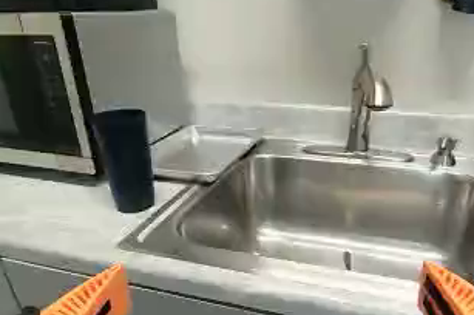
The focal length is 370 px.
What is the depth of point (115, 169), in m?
0.62
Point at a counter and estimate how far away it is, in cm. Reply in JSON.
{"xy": [56, 224], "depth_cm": 61.9}
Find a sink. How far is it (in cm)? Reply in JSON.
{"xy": [351, 209], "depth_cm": 87.1}
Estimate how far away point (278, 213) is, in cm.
92.5
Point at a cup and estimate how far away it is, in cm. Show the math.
Location: (127, 164)
Endpoints: (104, 164), (150, 157)
Span in pixels = sqrt((150 - 104)**2 + (164 - 157)**2) = 47 px
Actual span ~ 7.5 cm
Distance from the camera = focal length * actual span / span in pixels = 370 * 7.5 / 47 = 59.0 cm
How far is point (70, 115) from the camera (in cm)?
67.2
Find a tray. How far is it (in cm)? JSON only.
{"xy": [201, 155], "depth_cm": 86.4}
